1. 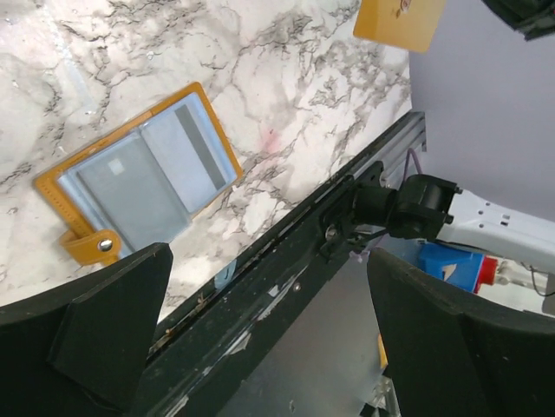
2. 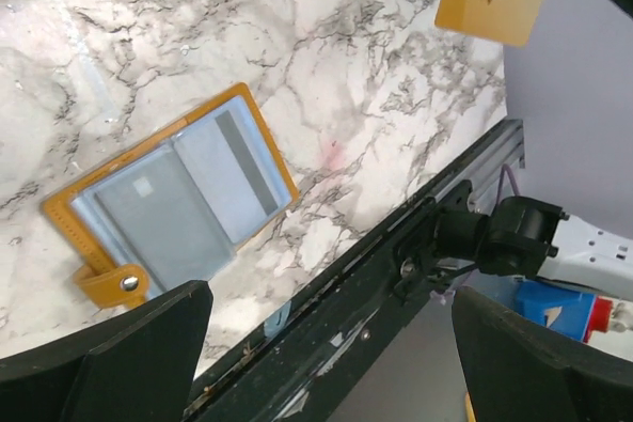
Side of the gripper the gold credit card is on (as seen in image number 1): right
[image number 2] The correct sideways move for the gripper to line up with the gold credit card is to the right.
